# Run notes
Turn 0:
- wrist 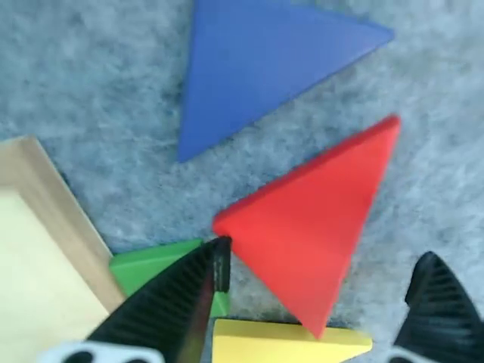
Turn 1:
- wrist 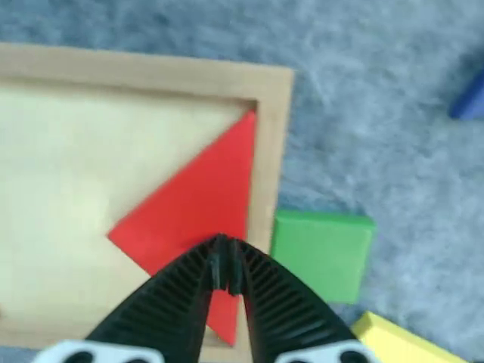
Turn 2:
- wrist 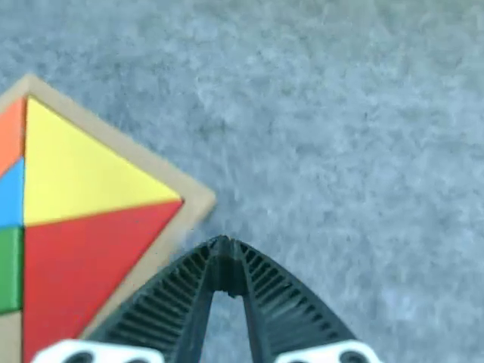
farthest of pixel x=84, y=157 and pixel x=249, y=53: pixel x=249, y=53
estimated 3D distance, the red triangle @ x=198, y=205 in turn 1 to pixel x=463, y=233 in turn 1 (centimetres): 10
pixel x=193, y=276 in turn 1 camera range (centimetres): 10
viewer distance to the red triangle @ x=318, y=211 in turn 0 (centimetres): 11
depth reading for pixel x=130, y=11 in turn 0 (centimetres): 9
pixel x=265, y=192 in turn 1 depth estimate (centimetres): 11
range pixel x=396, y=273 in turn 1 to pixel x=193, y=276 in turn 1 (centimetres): 8
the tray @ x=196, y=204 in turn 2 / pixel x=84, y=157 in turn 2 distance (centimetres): 6
